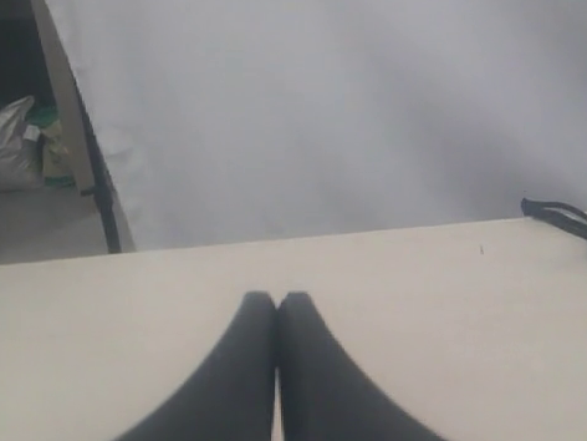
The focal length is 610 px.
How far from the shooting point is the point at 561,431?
0.397m

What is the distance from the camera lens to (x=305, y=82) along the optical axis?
2.856 ft

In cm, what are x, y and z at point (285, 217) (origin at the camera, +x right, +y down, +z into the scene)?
(-1.2, -0.5, 94.3)

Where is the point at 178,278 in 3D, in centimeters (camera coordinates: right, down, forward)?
(-11.7, 5.8, 62.4)

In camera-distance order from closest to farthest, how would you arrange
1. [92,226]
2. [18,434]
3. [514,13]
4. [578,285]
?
1. [18,434]
2. [578,285]
3. [514,13]
4. [92,226]

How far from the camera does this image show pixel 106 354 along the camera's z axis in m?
0.515

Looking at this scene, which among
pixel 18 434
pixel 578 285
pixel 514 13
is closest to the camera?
pixel 18 434

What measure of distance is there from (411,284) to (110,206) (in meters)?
0.615

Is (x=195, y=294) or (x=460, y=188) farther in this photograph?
(x=460, y=188)

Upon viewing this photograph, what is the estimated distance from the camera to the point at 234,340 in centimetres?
9.6

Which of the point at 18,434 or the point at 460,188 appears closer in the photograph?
the point at 18,434

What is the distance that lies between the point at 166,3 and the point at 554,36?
542mm

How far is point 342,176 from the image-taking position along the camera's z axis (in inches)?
36.04

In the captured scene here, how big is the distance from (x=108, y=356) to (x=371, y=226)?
0.520m

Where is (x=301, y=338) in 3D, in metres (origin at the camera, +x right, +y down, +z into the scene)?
(0.001, 0.018, 0.096)

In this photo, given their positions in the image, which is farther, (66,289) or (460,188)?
(460,188)

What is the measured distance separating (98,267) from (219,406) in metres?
0.619

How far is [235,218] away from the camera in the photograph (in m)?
0.950

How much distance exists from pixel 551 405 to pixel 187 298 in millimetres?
322

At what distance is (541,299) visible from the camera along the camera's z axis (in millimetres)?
537

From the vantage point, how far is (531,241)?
2.093 ft

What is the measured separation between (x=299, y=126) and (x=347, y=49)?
13.0cm

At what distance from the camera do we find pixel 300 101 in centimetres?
87.9
